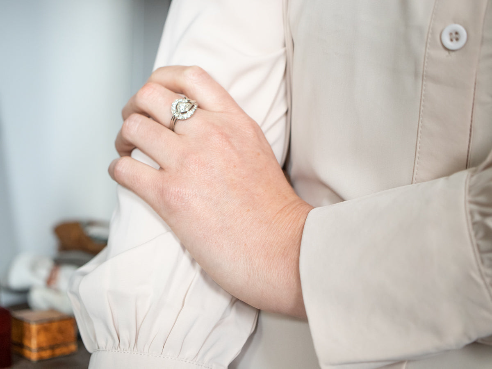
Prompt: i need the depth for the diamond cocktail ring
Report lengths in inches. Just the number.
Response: 13.0

